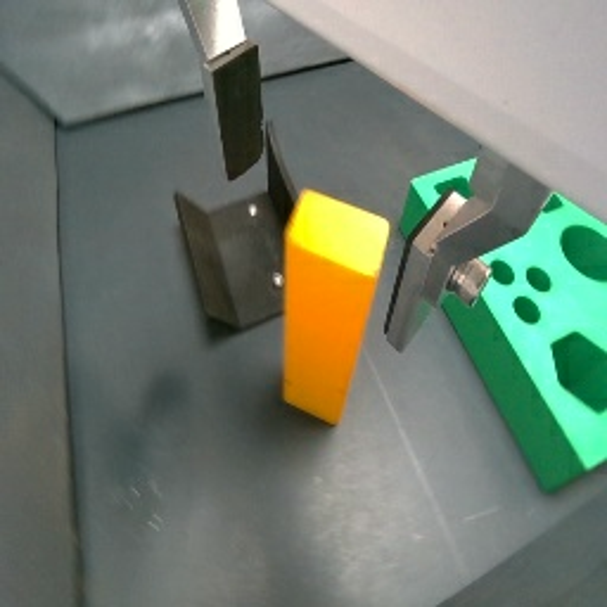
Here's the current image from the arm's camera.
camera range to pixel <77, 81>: 45.4 centimeters
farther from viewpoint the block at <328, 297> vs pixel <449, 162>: pixel <449, 162>
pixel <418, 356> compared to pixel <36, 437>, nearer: pixel <36, 437>
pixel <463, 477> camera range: 29.0 centimeters
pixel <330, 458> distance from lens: 29.4 centimeters
